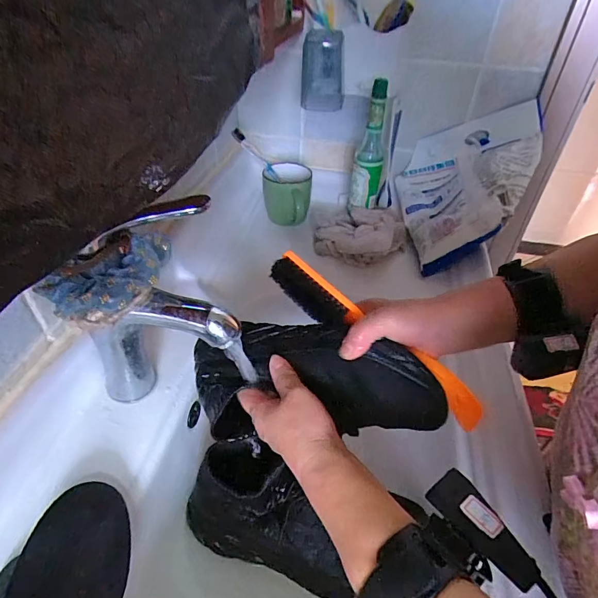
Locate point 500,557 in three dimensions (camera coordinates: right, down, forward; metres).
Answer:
(0.118, 0.152, 0.235)

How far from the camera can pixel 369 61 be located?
2.095 feet

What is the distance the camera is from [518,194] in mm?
627

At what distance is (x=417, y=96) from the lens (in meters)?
0.68

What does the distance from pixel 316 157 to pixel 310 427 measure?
0.63 meters

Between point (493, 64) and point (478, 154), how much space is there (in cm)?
14.2

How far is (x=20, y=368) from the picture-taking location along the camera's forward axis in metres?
0.36

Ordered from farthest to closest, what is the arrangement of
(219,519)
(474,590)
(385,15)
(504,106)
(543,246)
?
(543,246) > (504,106) > (385,15) > (219,519) > (474,590)

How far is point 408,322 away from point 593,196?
2253mm

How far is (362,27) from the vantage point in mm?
555

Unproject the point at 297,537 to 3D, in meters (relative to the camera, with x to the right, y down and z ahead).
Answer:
(-0.002, 0.222, 0.373)

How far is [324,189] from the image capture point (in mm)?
792

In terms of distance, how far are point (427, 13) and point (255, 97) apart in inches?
11.78

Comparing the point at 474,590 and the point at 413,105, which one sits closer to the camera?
the point at 474,590

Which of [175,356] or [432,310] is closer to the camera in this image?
[432,310]

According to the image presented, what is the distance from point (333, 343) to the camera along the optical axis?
1.171 feet

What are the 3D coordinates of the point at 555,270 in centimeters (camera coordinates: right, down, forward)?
(21.9, -2.4, 34.1)

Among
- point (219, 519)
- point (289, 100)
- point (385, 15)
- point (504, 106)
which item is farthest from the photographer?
point (289, 100)

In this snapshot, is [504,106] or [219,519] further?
[504,106]

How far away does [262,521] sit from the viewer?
38.5 cm

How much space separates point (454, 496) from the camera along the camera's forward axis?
0.854 feet

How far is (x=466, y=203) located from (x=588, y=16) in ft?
1.06

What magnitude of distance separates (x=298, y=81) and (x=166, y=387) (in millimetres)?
592
